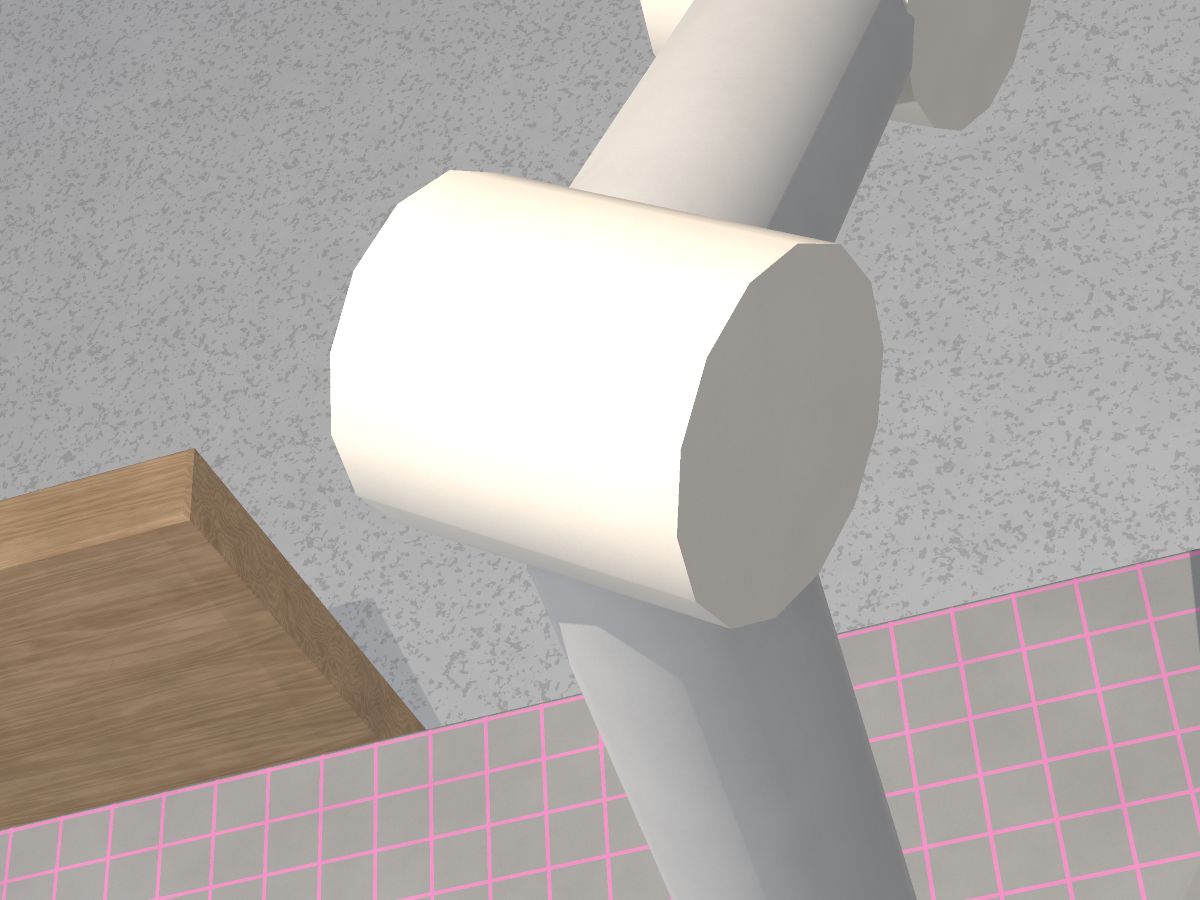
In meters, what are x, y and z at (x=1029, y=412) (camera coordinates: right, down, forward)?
(0.403, -0.035, 2.195)

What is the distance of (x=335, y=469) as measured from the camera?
2.453 m

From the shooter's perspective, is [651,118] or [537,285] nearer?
[537,285]

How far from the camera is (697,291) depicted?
1.533ft

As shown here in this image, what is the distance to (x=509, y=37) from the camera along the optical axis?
275.5cm

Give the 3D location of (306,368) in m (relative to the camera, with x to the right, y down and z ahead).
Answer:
(-0.320, -0.089, 2.554)

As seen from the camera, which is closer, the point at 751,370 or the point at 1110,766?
the point at 751,370

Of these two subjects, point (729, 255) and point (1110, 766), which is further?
point (1110, 766)

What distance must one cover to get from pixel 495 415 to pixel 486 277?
3.0cm

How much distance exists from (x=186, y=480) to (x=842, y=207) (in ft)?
3.883

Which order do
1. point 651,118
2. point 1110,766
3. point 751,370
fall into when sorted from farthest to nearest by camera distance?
point 1110,766 → point 651,118 → point 751,370

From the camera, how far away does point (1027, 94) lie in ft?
7.959

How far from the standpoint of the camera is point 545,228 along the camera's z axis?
0.494 metres

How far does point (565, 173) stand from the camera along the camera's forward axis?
2.591 meters

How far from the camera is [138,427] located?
259.0 centimetres

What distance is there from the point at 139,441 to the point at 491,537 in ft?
6.984

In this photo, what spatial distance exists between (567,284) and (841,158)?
130 mm

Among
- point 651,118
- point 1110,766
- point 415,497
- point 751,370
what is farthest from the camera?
point 1110,766

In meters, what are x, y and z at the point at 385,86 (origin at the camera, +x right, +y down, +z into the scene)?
(-0.255, -0.432, 2.780)

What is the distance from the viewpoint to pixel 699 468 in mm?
464

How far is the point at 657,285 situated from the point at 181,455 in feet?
4.251

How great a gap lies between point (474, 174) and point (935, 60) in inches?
8.20

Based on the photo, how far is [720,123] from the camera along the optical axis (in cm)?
55.6
